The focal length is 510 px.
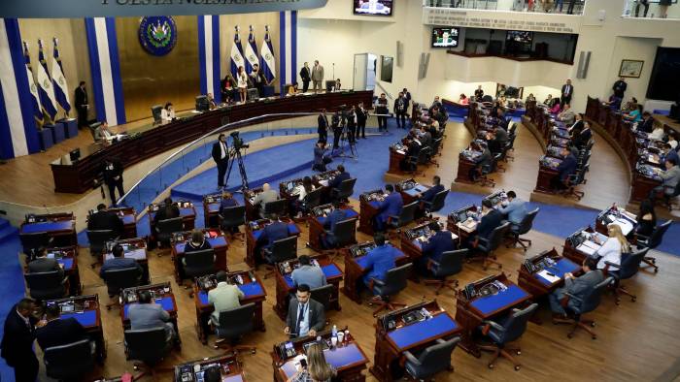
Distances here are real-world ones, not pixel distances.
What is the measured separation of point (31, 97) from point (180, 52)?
6.14 metres

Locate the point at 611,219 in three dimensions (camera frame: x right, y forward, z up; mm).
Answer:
(5190, 9820, -548)

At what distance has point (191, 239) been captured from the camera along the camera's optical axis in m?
8.20

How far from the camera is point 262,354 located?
7145mm

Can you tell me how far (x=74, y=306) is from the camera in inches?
275

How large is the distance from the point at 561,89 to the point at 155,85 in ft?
53.3

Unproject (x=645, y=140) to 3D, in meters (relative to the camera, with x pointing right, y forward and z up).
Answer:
(8.35, 14.05, 1.39)

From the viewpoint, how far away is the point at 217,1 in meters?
15.3

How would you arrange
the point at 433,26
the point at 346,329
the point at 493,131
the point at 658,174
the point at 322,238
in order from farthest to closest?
1. the point at 433,26
2. the point at 493,131
3. the point at 658,174
4. the point at 322,238
5. the point at 346,329

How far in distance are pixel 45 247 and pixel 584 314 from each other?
910cm

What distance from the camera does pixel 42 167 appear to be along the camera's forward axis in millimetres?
13047

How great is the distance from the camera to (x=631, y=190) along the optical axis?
1220 centimetres

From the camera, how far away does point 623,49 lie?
19.0 metres

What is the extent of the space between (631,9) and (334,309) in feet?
55.6

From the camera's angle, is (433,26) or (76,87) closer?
(76,87)

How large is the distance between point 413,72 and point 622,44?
7943mm

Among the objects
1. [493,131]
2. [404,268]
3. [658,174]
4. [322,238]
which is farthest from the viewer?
[493,131]

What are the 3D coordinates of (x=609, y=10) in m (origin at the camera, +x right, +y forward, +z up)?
(9.84, 18.75, 6.61)

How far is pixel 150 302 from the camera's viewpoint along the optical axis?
651 centimetres

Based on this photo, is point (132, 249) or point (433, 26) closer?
point (132, 249)

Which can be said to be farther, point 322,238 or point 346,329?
point 322,238

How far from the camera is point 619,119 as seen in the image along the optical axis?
1652 centimetres

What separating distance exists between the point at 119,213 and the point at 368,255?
17.5ft
